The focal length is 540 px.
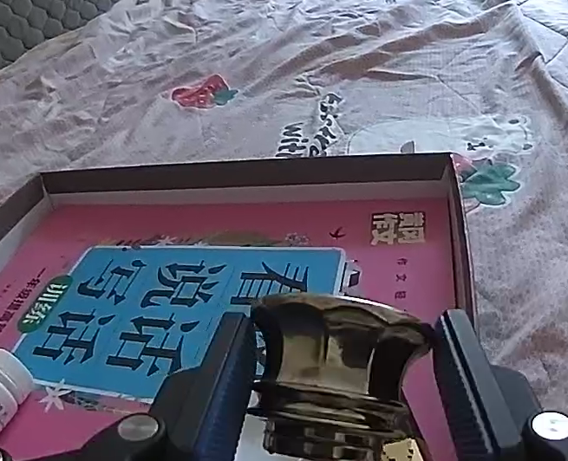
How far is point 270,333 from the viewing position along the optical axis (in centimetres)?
11.3

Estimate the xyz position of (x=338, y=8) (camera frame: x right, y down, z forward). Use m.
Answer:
(0.076, -0.328, 0.736)

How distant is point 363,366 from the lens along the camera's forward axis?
10.7 cm

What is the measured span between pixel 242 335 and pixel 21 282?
10.28 inches

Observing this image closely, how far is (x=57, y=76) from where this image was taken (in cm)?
67.2

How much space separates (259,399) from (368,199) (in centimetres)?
22.9

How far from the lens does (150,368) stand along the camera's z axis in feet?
0.78

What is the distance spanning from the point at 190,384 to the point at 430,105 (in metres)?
0.41

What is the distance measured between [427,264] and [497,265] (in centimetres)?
3.8

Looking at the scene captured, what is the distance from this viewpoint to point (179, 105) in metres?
0.53

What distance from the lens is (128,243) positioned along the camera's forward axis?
33.5cm

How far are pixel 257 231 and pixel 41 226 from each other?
0.17 meters

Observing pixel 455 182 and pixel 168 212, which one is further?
pixel 168 212

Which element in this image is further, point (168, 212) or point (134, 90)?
point (134, 90)

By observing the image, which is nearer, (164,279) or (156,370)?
(156,370)

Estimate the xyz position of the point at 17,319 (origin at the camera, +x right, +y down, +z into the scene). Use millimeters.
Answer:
(-158, 54, 284)

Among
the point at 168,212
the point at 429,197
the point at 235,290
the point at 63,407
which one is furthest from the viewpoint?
the point at 168,212

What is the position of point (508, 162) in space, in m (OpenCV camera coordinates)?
(0.159, -0.047, 0.353)

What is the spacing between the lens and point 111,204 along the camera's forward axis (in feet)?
1.23

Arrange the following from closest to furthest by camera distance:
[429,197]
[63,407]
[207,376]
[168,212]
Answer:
1. [207,376]
2. [63,407]
3. [429,197]
4. [168,212]

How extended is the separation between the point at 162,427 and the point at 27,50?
3.505 feet

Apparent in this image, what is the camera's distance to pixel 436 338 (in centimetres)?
11.3

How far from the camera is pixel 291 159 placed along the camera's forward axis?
33.1 centimetres
